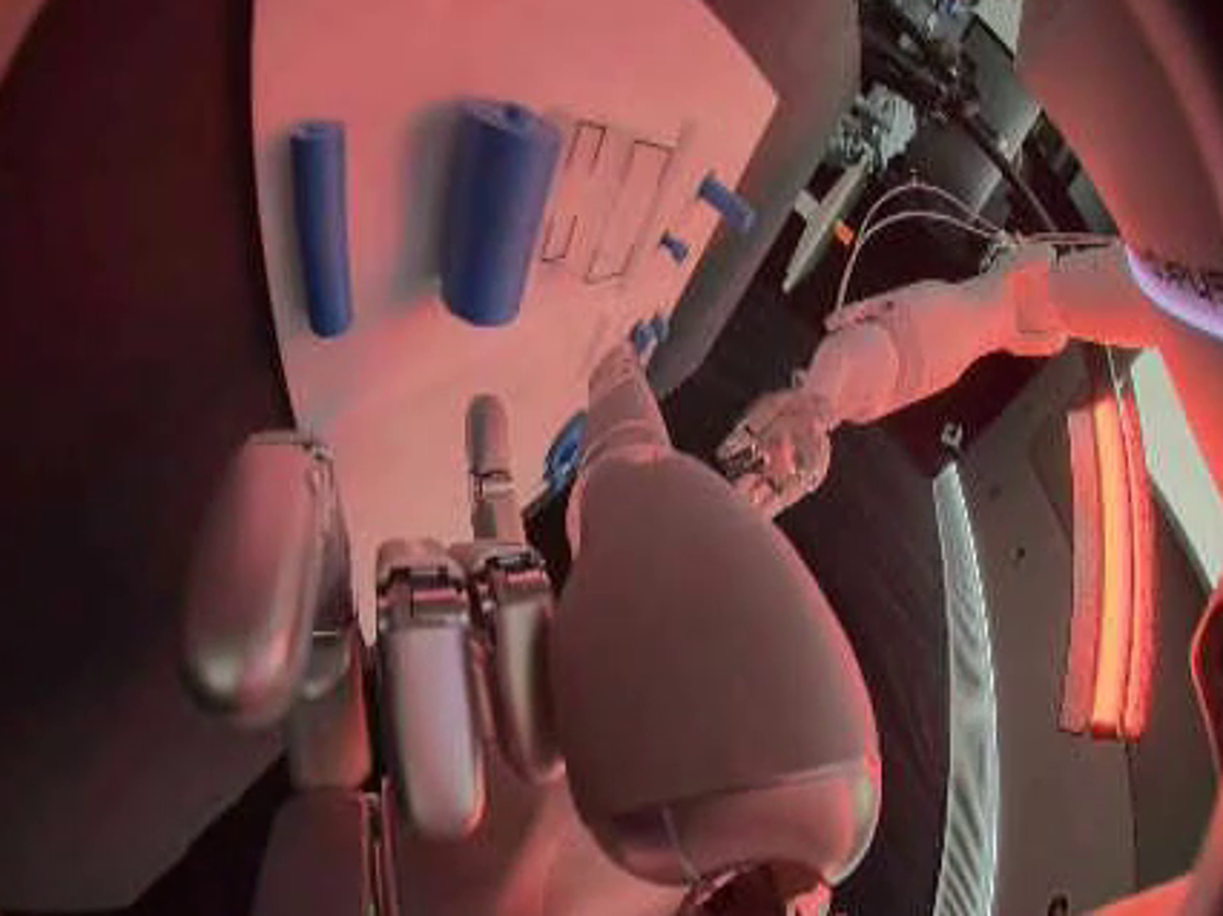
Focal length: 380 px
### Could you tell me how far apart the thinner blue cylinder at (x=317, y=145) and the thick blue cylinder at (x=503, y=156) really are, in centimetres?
5.2

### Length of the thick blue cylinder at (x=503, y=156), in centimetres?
6.2

